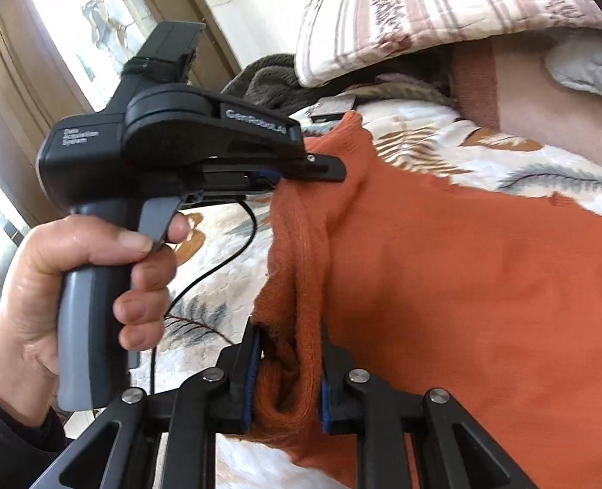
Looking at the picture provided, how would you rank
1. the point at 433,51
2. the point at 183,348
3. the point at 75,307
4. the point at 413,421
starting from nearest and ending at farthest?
the point at 413,421
the point at 75,307
the point at 183,348
the point at 433,51

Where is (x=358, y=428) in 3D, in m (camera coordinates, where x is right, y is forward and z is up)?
(0.017, 0.061, -0.052)

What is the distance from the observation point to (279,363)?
0.10 metres

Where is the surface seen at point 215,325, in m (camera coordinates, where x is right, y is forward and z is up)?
(-0.081, 0.237, -0.076)

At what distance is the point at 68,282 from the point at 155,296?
0.142ft

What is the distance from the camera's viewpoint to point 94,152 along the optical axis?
7.0 cm

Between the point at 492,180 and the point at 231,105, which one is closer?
the point at 231,105

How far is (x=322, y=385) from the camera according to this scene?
3.07 inches

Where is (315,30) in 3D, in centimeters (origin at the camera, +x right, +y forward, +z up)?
(3.4, 37.5, 39.5)

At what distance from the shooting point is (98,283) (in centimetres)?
8.9

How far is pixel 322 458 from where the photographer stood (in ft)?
0.39

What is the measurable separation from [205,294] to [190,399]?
21.8 cm

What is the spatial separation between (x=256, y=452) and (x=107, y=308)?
0.14 metres

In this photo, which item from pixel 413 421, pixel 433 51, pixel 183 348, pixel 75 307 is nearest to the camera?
pixel 413 421

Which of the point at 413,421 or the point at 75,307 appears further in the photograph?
the point at 75,307

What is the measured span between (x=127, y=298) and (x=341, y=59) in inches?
16.91

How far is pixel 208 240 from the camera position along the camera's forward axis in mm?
335

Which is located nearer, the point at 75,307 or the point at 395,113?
the point at 75,307

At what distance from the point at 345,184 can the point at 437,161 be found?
21.0 centimetres

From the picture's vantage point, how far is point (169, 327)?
0.25 meters

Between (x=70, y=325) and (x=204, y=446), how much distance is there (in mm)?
85

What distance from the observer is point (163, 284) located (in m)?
0.11

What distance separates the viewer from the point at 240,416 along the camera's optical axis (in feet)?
0.21
